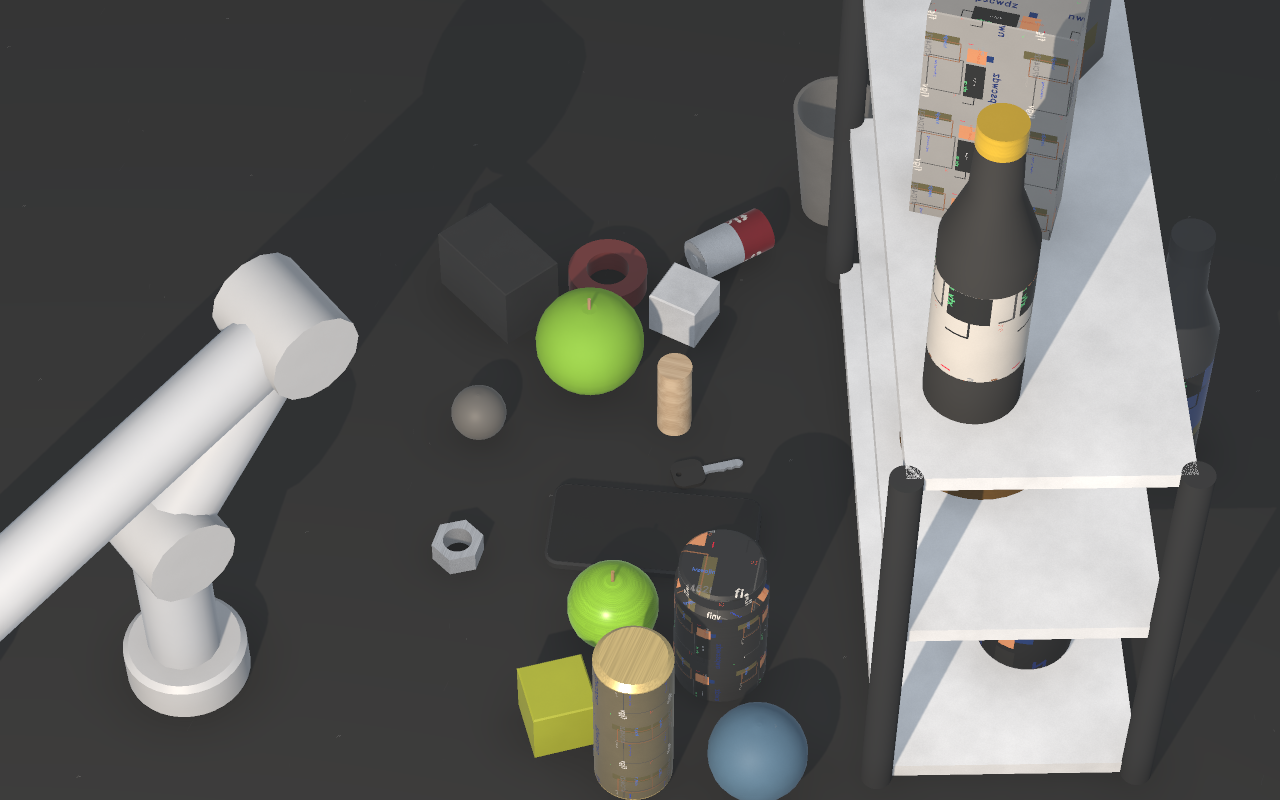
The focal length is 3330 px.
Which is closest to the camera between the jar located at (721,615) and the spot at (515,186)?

The jar located at (721,615).

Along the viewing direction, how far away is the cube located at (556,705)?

~2.21 meters.

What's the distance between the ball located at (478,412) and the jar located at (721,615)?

~0.29 meters.

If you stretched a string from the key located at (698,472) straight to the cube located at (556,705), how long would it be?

~0.25 meters.

